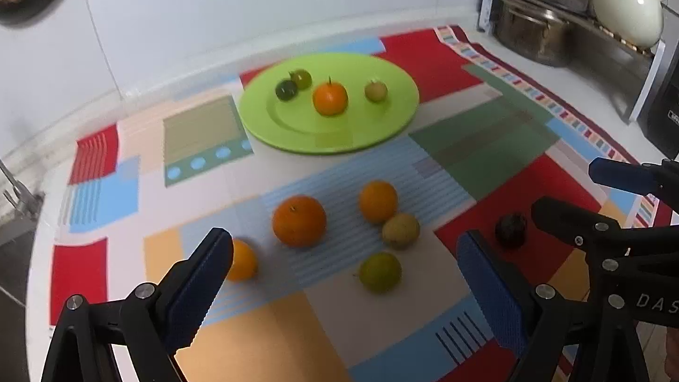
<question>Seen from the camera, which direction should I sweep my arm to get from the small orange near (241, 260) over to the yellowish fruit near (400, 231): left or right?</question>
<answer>Right</answer>
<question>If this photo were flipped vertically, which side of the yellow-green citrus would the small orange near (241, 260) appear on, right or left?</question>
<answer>Left</answer>
